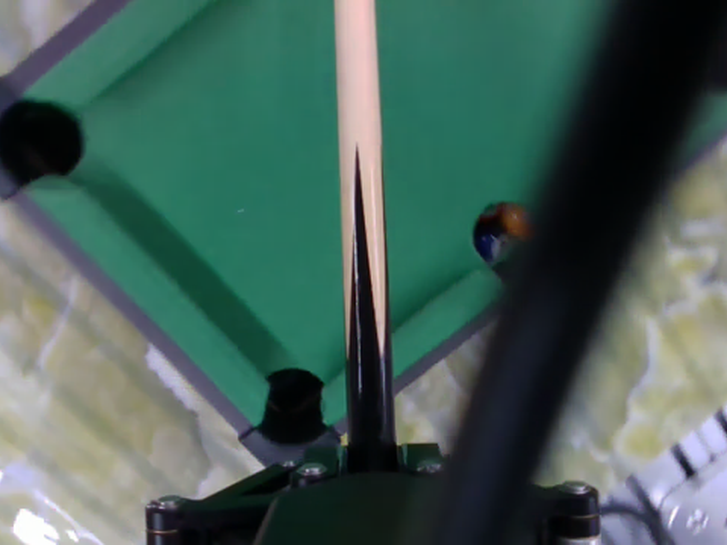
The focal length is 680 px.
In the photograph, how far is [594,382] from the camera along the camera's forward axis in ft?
1.504

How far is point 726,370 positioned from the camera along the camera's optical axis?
47.3cm

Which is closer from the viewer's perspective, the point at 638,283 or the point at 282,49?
the point at 282,49

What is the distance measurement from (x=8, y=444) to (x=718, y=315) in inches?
18.00

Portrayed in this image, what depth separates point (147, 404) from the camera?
0.414 metres

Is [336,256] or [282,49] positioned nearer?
[282,49]

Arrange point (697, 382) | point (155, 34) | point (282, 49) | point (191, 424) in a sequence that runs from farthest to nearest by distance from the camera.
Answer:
point (697, 382) → point (191, 424) → point (282, 49) → point (155, 34)

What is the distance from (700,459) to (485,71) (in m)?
0.340

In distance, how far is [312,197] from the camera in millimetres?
337

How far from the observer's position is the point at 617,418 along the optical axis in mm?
471

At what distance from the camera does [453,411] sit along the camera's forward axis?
0.443 meters

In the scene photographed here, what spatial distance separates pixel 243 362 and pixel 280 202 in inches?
3.22

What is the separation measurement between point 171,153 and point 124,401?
0.169m

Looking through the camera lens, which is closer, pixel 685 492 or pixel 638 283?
pixel 638 283

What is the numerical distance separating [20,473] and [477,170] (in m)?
0.322

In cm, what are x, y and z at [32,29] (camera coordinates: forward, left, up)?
(34.3, 16.3, 12.0)

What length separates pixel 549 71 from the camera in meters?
0.338

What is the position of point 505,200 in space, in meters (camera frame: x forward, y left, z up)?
(0.353, -0.073, 0.037)

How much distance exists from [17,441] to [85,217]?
0.180 metres

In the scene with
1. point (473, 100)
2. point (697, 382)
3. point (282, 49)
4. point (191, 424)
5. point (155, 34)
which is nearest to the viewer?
point (155, 34)

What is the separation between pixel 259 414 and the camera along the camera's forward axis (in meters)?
0.346

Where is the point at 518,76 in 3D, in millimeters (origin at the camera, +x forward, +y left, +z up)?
(336, -76, 96)

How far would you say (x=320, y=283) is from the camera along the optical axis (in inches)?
13.81
